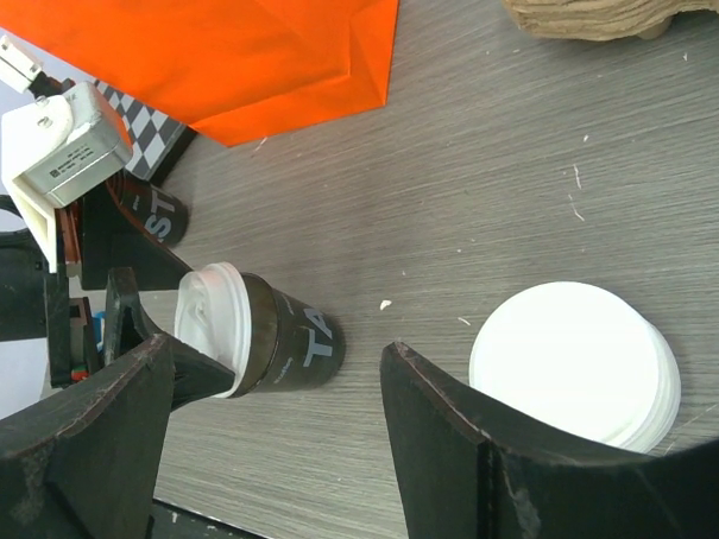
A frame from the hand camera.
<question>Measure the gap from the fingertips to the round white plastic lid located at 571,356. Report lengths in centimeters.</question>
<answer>~17.7 centimeters</answer>
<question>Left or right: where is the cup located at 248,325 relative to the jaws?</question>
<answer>left</answer>
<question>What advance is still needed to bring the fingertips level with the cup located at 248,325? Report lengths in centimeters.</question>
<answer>~10.4 centimeters</answer>
